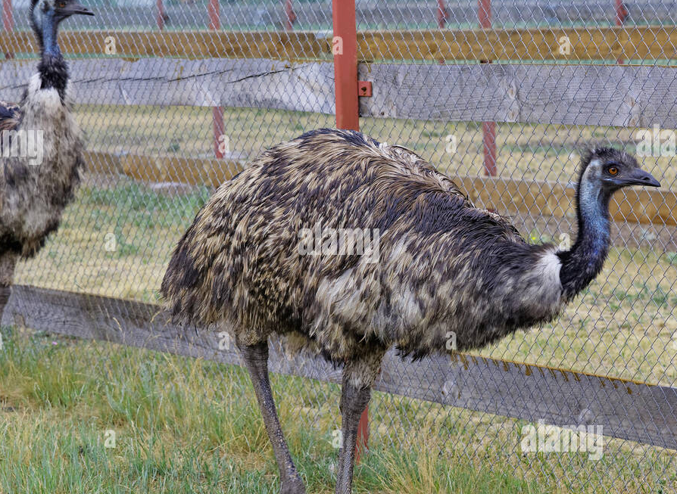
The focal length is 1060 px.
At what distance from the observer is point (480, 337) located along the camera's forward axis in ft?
12.0

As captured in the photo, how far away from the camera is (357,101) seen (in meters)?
4.80

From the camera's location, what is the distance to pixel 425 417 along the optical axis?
550 centimetres

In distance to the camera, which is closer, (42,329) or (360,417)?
(360,417)

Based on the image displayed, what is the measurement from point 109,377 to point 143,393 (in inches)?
14.8

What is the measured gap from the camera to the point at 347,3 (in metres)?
4.73

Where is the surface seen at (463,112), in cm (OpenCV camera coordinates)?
(53, -58, 457)

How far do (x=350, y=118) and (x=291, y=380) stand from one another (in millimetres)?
1556

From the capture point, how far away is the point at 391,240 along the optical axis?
3703mm

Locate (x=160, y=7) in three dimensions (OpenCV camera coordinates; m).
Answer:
(-1.50, -2.01, 8.99)

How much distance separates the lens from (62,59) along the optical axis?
550 centimetres

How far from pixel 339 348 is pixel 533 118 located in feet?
4.40

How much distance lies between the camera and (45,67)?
5.41m

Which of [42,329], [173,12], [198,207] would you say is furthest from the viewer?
[173,12]

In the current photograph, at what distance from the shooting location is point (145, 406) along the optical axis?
549 centimetres

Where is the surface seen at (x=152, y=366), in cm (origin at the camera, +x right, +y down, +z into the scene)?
(-102, 65, 580)

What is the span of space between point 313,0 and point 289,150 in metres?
10.5

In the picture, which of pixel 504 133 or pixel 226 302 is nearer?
pixel 226 302

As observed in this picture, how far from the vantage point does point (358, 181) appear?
153 inches

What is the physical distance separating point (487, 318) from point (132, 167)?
129 inches

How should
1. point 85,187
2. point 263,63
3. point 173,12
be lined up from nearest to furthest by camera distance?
point 263,63 < point 85,187 < point 173,12

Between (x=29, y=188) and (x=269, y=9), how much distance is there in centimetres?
879

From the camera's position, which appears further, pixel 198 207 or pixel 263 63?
pixel 198 207
